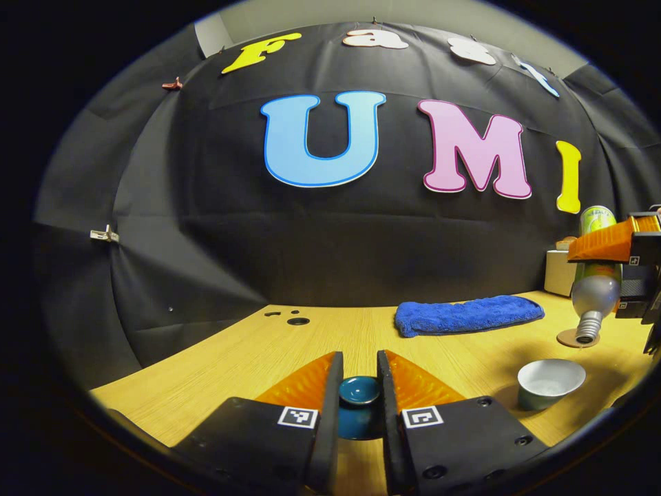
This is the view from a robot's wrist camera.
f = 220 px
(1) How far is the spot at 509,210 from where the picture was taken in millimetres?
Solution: 485
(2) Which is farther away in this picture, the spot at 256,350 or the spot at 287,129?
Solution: spot at 287,129
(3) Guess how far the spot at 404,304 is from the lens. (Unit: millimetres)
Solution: 553
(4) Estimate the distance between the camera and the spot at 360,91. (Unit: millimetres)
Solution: 466
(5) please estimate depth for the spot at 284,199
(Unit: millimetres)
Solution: 542
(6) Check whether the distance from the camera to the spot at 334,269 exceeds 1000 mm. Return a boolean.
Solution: false
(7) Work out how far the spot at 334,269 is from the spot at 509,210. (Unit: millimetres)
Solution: 552
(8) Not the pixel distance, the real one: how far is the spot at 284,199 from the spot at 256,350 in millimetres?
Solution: 399
